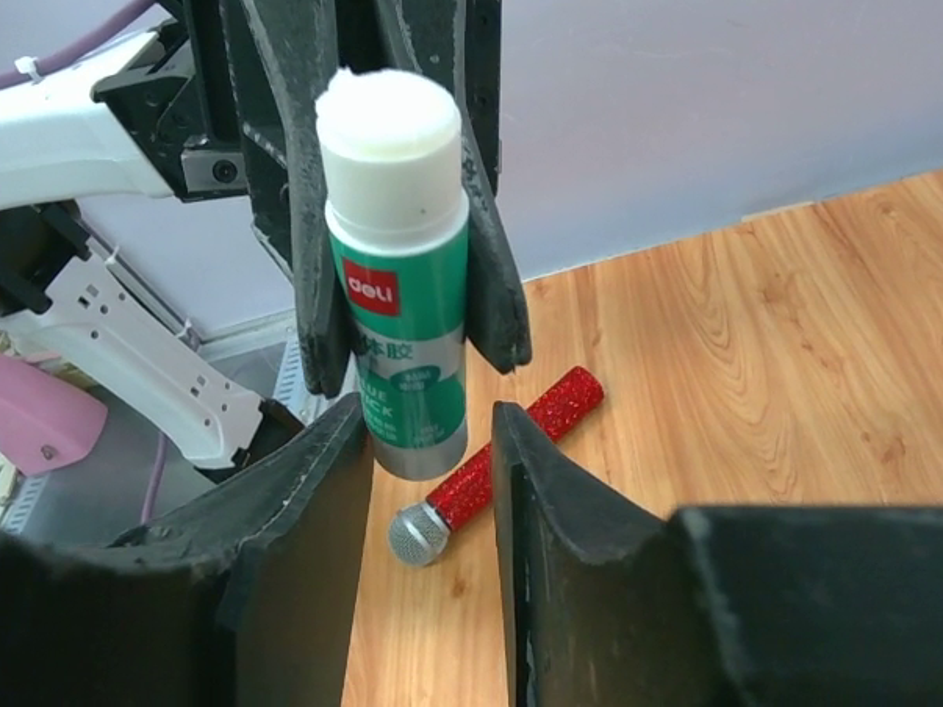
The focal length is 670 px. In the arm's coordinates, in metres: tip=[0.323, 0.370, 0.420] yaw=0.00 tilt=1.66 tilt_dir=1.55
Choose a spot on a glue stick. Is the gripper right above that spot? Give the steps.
Glue stick: at (388, 113)
Spot straight below the gripper: (430, 408)
Offset right in the image ≈ 0.024 m (measured parallel to the ground, though from here the point appears left of the landing spot)
Offset up in the image ≈ -0.013 m (measured parallel to the ground, though from here the point appears above the landing spot)
Image right, in the arm's axes = (cos(yaw), sin(yaw)) = (cos(0.00), sin(0.00)) = (1.000, 0.000)
Image up, in the arm's axes = (-sin(yaw), cos(yaw)) = (0.000, 1.000)
Move = offset right · image right + offset up · image up = 0.024 · (1.000, 0.000) + (-0.013) · (0.000, 1.000) = (0.024, -0.013) m
Goal = tip + move = (0.323, 0.370) + (0.024, -0.013) = (0.347, 0.357) m
Length of the move = √(0.024² + (-0.013)²) = 0.027 m
Lined up (within 0.02 m)? 0.027 ≥ 0.02, so no
